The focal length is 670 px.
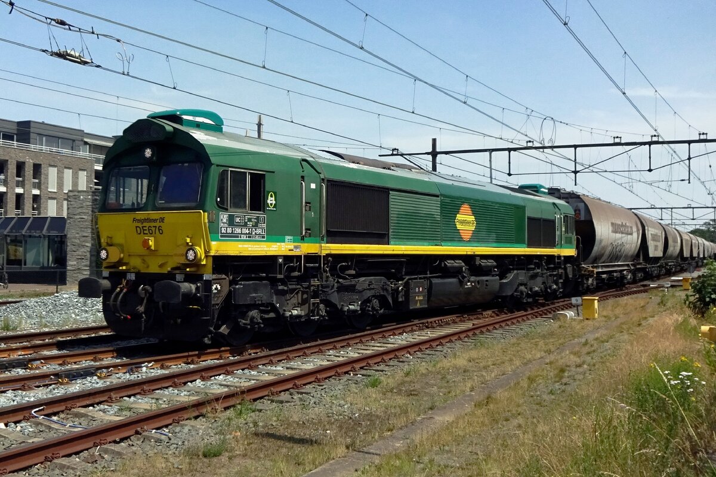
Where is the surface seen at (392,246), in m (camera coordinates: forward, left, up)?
(15.22, -0.78, -0.18)

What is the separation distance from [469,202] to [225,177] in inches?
353

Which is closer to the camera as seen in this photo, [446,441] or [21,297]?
[446,441]

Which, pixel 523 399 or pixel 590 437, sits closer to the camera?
pixel 590 437

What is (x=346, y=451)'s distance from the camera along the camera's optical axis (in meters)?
6.43

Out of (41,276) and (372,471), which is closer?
(372,471)

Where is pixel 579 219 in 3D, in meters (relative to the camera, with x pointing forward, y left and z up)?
(27.55, -9.16, 0.78)

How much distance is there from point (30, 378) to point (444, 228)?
1062 cm

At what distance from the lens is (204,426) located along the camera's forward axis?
7.53 metres

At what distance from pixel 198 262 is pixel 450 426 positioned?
541 centimetres

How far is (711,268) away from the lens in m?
16.7

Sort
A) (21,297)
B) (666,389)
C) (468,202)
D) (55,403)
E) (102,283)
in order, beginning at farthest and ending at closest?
(21,297) > (468,202) > (102,283) > (55,403) > (666,389)

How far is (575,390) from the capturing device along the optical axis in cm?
880

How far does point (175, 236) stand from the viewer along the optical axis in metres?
11.2

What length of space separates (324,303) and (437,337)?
2.62 meters

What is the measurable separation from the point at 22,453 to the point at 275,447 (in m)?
2.32

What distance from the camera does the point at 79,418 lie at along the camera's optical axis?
7.70 metres

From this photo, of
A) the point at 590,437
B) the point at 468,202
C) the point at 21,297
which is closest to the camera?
the point at 590,437

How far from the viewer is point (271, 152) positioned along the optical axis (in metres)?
12.3

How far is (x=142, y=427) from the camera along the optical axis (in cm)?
714

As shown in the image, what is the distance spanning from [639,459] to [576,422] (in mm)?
1085

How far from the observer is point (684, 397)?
19.7 feet

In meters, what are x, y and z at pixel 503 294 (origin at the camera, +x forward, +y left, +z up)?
(20.00, -4.38, -1.69)
